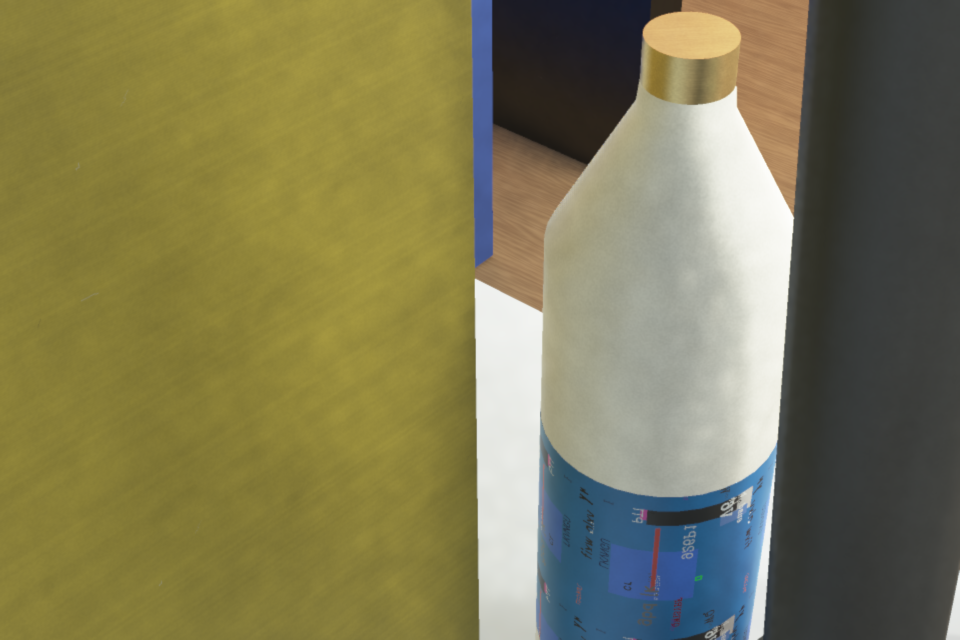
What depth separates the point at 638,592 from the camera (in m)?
0.58

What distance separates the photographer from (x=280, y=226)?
0.43 metres

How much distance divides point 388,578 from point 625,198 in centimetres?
15.8

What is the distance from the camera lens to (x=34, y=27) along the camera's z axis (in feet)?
1.13

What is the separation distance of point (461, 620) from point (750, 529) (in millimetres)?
114

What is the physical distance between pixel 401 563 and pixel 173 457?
0.440 ft

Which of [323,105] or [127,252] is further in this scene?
[323,105]

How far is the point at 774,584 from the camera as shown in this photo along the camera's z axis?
1.502 ft

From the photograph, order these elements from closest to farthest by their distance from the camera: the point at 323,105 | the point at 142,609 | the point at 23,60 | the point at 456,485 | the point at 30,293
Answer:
the point at 23,60 < the point at 30,293 < the point at 323,105 < the point at 142,609 < the point at 456,485

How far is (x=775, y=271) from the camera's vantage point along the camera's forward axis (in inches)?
20.06

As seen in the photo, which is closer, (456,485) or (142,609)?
(142,609)

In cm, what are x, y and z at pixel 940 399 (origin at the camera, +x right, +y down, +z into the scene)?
(11.0, 1.9, 37.9)

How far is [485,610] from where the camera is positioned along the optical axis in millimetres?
712

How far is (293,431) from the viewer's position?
1.555 feet

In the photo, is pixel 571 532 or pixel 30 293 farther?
pixel 571 532

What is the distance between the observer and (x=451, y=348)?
51.5 centimetres

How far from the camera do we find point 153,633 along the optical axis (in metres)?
0.47

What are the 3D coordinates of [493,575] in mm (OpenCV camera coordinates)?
(6, 118, 728)

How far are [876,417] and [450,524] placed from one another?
215mm

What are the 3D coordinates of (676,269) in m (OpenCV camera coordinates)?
(0.062, -0.016, 0.498)

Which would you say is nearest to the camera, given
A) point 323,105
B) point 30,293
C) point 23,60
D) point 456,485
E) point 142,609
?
point 23,60

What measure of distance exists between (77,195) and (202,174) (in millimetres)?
37

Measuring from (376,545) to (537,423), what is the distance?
0.28 m
